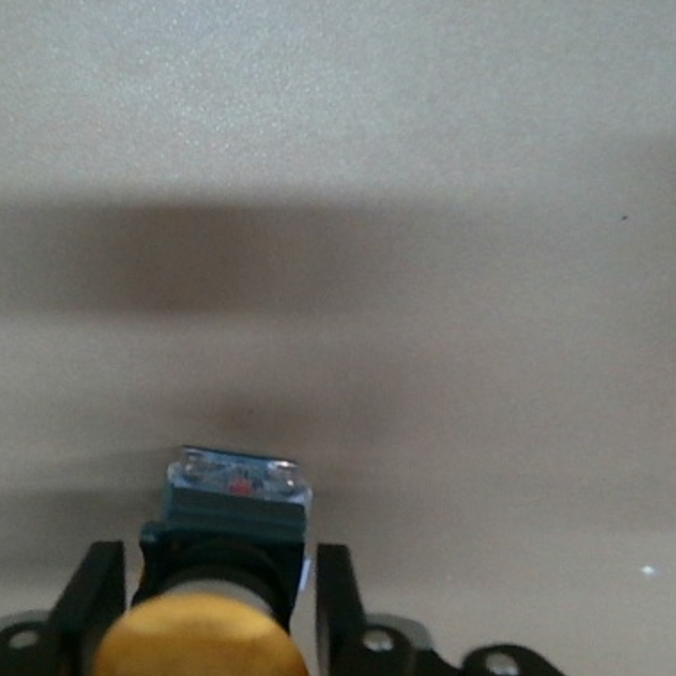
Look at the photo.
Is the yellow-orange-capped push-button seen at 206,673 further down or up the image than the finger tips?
Down.
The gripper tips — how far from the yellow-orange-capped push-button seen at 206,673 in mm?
About 52 mm.
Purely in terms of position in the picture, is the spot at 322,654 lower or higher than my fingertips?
Lower.
